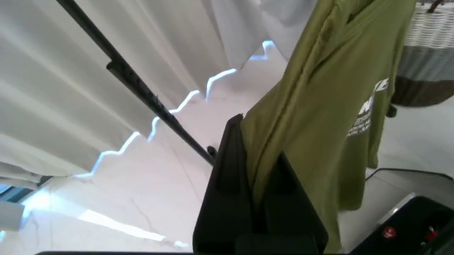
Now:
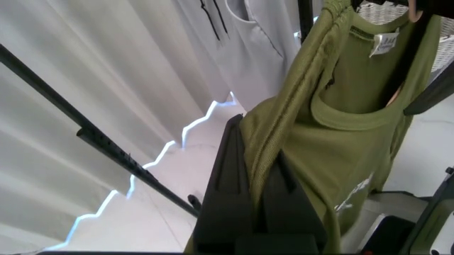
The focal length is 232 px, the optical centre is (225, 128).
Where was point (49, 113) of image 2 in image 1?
[77, 46]
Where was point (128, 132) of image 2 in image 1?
[153, 76]
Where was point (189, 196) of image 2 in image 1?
[209, 147]
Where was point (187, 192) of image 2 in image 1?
[207, 143]
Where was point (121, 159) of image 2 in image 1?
[149, 100]
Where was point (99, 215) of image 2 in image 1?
[122, 153]
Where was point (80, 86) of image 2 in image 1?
[108, 20]
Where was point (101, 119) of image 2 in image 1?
[127, 58]
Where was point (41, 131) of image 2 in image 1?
[70, 64]
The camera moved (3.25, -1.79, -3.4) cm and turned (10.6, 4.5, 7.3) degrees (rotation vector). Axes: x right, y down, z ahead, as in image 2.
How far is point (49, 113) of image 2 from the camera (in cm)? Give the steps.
Match in image 1: (77, 46)
Lens distortion: small
With the camera's turn undone = (77, 46) rotated by (-10.6, -4.5, -7.3) degrees = (50, 109)
Disparity in y = 109 − 113 = -4 px, too small to triangulate
Depth by eye ≈ 97.9 cm
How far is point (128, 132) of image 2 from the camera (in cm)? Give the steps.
Match in image 1: (153, 76)
Lens distortion: small
With the camera's turn undone = (153, 76) rotated by (-10.6, -4.5, -7.3) degrees = (131, 130)
Disparity in x = 131 − 128 = 3 px, too small to triangulate
Depth by eye ≈ 124.1 cm
